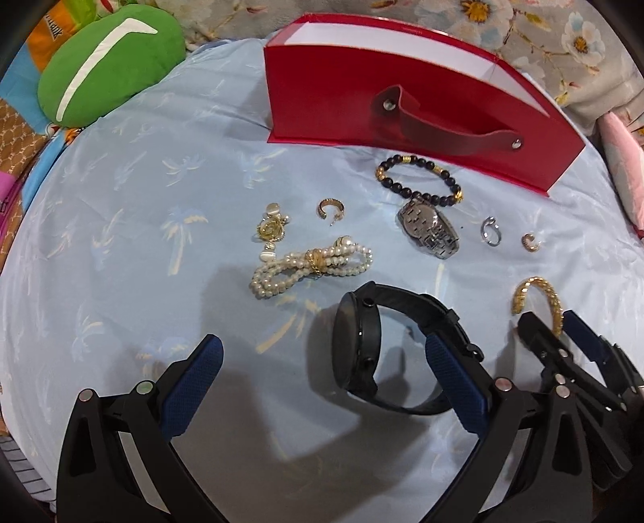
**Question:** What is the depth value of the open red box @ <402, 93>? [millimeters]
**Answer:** 134 mm

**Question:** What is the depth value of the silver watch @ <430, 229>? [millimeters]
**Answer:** 150 mm

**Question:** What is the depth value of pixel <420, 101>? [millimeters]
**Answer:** 151 mm

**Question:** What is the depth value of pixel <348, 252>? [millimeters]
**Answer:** 148 mm

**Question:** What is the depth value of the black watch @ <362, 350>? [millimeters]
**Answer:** 89 mm

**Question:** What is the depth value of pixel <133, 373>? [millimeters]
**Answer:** 112 mm

